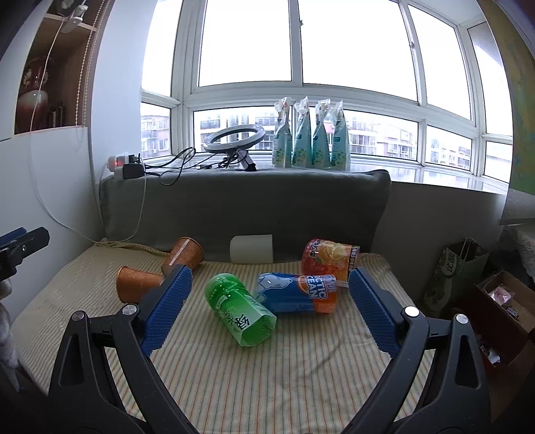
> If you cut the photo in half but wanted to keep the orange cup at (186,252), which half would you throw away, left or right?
Right.
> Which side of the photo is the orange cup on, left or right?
Left.
